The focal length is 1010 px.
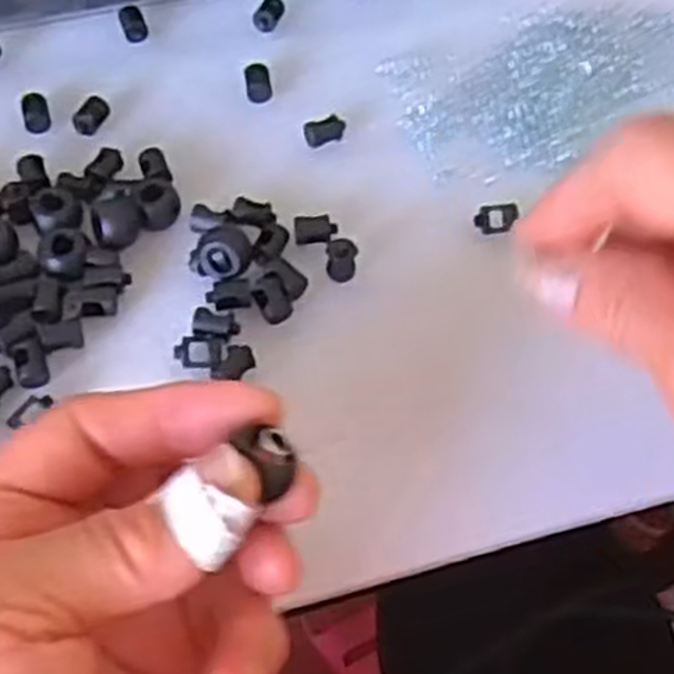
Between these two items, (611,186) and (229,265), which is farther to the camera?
(229,265)

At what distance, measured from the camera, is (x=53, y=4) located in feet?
1.292

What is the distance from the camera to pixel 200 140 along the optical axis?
361mm

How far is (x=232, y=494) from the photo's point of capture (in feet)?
0.673

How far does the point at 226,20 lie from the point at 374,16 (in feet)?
0.196

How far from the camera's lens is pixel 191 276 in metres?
0.327

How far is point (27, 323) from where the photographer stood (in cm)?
31.0

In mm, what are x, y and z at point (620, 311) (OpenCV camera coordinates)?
(65, -6, 232)

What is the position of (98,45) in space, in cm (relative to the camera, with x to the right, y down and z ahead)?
(-9.3, -11.4, 39.2)

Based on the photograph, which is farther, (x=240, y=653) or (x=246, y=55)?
(x=246, y=55)

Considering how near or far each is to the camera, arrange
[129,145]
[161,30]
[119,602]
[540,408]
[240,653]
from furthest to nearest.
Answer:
1. [161,30]
2. [129,145]
3. [540,408]
4. [240,653]
5. [119,602]

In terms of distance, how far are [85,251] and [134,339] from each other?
0.035 meters

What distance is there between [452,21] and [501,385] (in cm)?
17.4

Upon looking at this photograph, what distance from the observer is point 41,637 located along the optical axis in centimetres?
19.1

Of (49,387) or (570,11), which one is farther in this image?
(570,11)

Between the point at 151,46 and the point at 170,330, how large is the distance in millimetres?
136

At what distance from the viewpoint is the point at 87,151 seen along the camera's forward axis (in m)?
0.354

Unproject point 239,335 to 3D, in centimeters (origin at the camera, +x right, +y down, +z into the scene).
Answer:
(-3.1, 0.0, 31.8)

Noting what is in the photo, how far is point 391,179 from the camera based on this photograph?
14.00 inches

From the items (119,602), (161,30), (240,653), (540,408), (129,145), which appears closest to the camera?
(119,602)

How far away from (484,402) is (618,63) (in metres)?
0.166

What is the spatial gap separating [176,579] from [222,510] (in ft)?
0.056

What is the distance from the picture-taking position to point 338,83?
38.2 centimetres
